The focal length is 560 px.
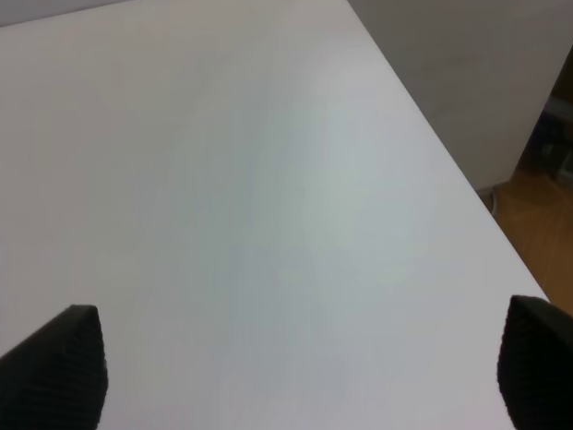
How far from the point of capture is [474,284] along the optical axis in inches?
15.44

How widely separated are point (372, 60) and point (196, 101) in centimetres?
18.3

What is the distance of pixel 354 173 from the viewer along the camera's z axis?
46.2 centimetres

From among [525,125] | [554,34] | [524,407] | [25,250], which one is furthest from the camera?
[525,125]

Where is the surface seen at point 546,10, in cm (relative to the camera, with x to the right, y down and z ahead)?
(46.0, -36.1, 100.0)

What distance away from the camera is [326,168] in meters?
0.466

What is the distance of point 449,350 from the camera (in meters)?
0.360

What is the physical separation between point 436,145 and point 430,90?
64.6cm

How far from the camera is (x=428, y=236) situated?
1.381ft

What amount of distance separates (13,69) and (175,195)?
0.232 meters

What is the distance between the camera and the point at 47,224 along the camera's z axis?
421mm

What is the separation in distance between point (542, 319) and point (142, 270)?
326 millimetres

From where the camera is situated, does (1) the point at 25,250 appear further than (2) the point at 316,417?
Yes

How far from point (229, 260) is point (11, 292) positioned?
0.481ft

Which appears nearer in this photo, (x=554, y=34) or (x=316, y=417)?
(x=316, y=417)

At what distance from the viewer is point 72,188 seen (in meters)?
0.444

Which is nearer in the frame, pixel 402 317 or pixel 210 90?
pixel 402 317

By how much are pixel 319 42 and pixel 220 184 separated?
219 millimetres

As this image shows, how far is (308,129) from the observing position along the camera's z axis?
19.53 inches

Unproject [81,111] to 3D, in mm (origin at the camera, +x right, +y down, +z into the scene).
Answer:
(-182, -92, 503)

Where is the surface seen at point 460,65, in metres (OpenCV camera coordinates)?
(0.326, -0.279, 1.055)

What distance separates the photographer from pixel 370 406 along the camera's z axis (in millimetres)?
337

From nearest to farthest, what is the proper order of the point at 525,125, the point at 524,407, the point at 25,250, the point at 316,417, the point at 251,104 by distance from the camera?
the point at 524,407 < the point at 316,417 < the point at 25,250 < the point at 251,104 < the point at 525,125
